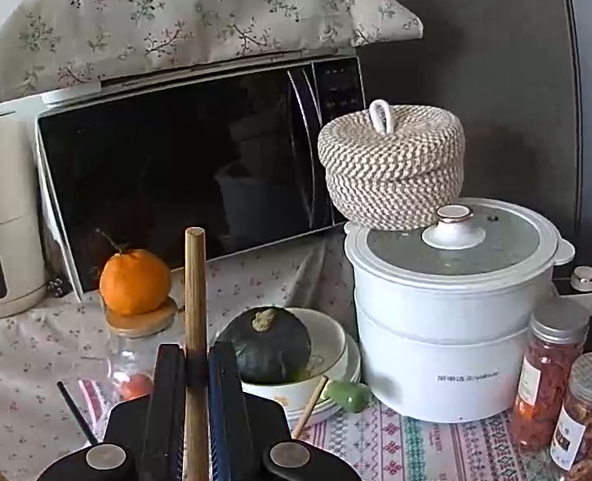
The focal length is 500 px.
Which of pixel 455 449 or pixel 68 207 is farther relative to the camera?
pixel 68 207

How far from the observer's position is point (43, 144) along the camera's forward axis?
540mm

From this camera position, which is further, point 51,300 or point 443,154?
point 51,300

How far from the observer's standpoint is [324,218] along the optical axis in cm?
74.7

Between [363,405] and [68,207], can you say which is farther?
[68,207]

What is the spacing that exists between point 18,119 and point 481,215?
2.096ft

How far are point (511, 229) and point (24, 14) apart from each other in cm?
59.3

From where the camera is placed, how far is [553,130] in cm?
61.5

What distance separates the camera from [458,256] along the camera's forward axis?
0.480 meters

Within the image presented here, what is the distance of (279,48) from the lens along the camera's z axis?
616 mm

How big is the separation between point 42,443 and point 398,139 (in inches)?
27.05

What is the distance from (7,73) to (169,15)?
0.666 ft

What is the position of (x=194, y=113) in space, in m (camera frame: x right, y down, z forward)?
(-0.125, -0.161, 0.614)

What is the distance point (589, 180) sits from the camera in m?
0.582

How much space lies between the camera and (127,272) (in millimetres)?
520

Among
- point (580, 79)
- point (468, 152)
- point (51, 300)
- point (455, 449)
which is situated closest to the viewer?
point (455, 449)

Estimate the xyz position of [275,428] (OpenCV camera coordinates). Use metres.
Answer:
(-0.003, 0.035, 0.091)

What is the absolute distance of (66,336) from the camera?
2.182 ft

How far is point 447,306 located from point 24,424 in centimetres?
64.3

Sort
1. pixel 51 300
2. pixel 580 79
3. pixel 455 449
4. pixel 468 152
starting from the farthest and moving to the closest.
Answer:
pixel 468 152, pixel 51 300, pixel 580 79, pixel 455 449

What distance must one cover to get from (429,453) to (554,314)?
0.185 meters

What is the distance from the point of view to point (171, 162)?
2.041 ft

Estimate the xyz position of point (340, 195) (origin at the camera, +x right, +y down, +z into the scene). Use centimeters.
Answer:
(4.9, -4.9, 55.2)
